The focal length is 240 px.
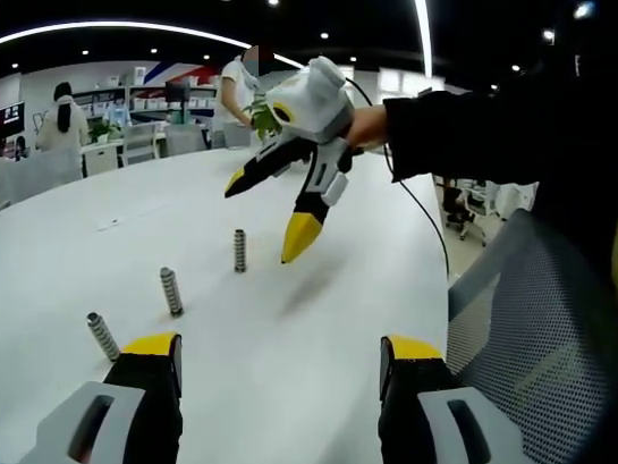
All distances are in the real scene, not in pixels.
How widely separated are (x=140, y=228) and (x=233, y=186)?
22.7 centimetres

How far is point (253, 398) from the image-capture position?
153mm

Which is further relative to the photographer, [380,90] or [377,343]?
[380,90]

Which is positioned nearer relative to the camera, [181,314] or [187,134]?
[181,314]

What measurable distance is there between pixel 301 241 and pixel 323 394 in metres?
0.136

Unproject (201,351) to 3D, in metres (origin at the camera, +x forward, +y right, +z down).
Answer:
(0.184, -0.096, 0.110)

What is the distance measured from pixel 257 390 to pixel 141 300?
171 millimetres

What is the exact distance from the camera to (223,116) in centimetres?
141.9

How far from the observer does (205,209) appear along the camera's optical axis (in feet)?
1.552

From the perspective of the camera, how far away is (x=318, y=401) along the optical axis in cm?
15.9

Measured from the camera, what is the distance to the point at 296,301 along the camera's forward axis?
26.7cm

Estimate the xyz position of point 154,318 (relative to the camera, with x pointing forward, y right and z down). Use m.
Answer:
(0.203, -0.160, 0.093)

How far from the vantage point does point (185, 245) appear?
33.9 cm

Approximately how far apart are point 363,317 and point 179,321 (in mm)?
199

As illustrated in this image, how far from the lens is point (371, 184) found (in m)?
0.841

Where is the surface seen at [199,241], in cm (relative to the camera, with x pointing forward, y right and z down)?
(35.7, -17.6, 1.5)

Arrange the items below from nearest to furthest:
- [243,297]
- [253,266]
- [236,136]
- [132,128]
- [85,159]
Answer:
[243,297]
[253,266]
[236,136]
[85,159]
[132,128]

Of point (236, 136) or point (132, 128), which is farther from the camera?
point (132, 128)

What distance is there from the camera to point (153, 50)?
340.4 cm

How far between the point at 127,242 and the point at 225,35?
5168 mm

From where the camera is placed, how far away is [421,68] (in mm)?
3958

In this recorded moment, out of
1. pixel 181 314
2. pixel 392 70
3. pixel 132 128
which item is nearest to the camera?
pixel 181 314

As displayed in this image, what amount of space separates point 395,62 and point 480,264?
5647 millimetres
